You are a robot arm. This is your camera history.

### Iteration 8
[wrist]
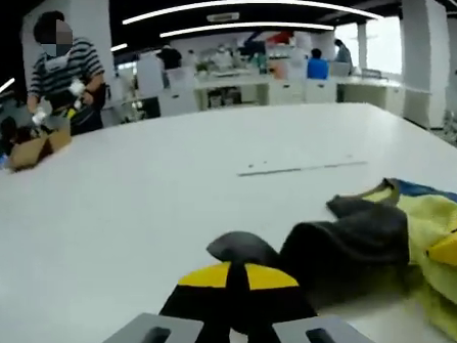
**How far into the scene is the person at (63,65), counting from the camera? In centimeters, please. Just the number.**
86.6

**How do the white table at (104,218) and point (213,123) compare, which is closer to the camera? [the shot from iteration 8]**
white table at (104,218)

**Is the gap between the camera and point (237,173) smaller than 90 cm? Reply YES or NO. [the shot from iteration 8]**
YES


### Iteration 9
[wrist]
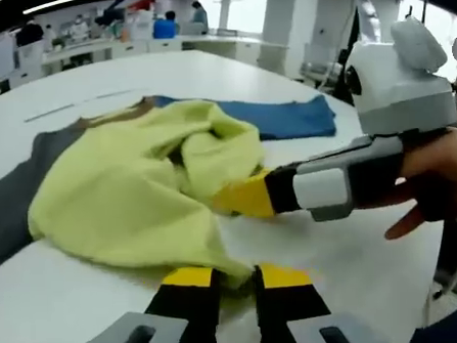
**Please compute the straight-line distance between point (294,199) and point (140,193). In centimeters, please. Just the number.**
10.0

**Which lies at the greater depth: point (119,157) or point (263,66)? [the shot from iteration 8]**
point (263,66)

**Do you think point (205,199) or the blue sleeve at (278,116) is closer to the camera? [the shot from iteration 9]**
point (205,199)

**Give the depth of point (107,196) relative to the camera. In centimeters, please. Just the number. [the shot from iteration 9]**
13.3

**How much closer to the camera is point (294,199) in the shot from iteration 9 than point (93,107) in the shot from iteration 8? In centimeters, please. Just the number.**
96.4

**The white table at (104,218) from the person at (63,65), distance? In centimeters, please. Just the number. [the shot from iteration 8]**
113.8

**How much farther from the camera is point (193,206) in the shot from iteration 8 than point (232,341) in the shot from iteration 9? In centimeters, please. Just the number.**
25.6

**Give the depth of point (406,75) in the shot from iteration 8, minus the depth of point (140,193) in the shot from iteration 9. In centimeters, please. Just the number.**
277.6

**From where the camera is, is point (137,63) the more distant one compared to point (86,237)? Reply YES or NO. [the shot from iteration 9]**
YES

